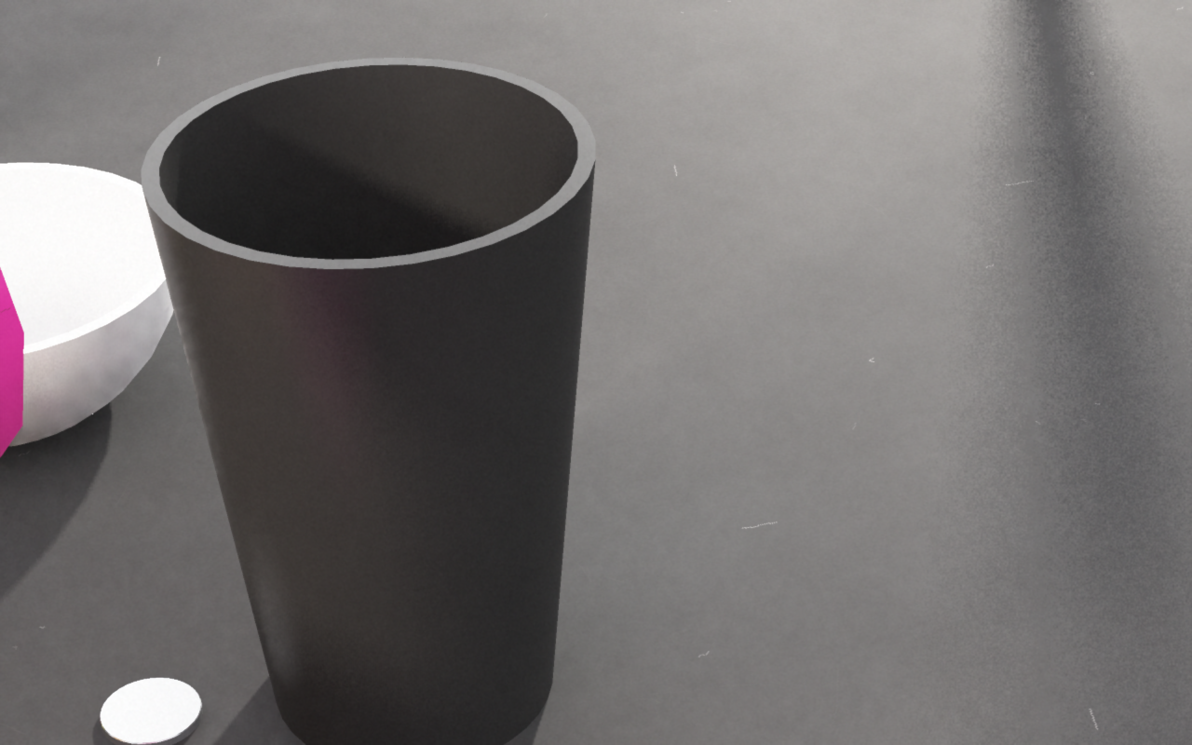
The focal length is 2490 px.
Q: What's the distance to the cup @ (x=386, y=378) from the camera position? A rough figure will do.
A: 40 cm
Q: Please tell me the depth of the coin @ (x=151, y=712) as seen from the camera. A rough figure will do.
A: 47 cm
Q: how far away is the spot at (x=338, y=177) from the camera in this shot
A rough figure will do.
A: 46 cm
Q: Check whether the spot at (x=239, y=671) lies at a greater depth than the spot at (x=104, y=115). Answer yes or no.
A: no
